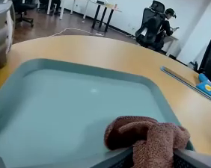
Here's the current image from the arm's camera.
quick q: the brown towelling cloth near <146, 157> farther from cam than point <114, 58>?
No
What is the distance between the camera and point <118, 44>? Round it.
About 40 cm
Where along the depth axis is point <136, 51>, counting from the camera? Round it.
About 39 cm
Measure how far point <124, 2> and the brown towelling cloth near <146, 157> are from each other. Round it.
About 432 cm
What's the camera's distance to point <128, 6>? Round it.
About 336 cm
How far off is point <124, 2> from whoever took this picture? Round it.
About 338 cm
